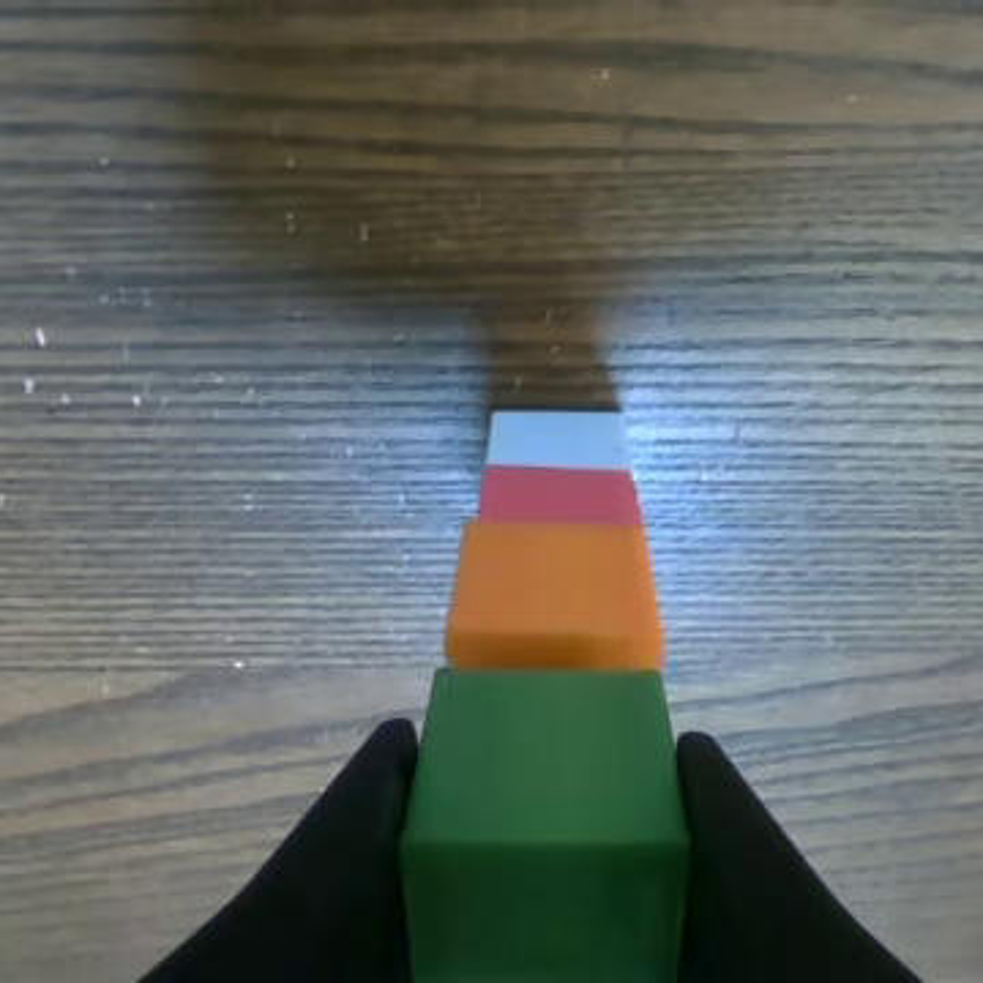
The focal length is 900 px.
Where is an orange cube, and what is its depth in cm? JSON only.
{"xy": [555, 582], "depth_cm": 11.3}
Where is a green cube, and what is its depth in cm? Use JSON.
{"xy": [542, 842], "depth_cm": 7.6}
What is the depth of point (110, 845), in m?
0.23
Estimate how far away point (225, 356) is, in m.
0.17
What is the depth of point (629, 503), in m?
0.14
